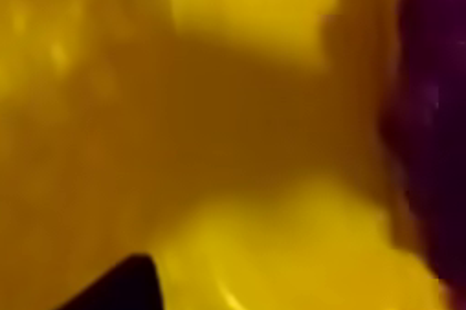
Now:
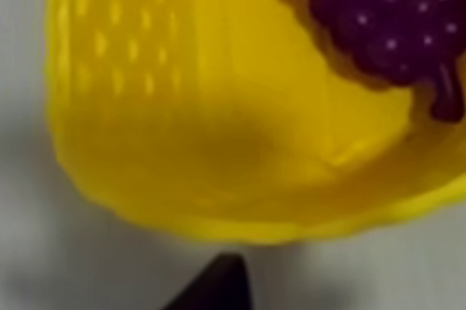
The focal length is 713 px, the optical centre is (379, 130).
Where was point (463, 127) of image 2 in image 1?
out of view
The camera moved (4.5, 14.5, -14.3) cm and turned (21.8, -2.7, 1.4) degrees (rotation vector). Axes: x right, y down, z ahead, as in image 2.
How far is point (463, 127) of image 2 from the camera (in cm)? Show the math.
In image 1: out of view, so can't triangulate
Estimated depth: about 32.1 cm
